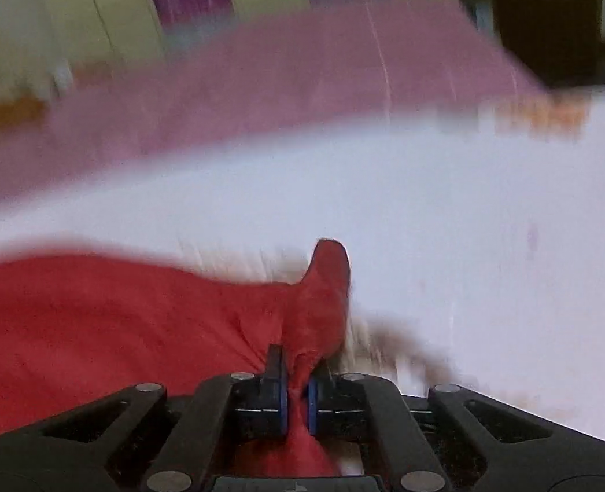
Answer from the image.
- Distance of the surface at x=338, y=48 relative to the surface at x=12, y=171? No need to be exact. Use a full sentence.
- The straight-line distance between the surface at x=12, y=171 and the surface at x=338, y=48 is 109 cm.
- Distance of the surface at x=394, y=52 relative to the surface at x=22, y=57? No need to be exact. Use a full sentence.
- The straight-line distance between the surface at x=22, y=57 and the surface at x=394, y=52 is 166 cm.
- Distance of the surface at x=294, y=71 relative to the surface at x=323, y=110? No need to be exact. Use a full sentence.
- The straight-line distance between the surface at x=323, y=110 and the surface at x=294, y=71 is 29 cm.
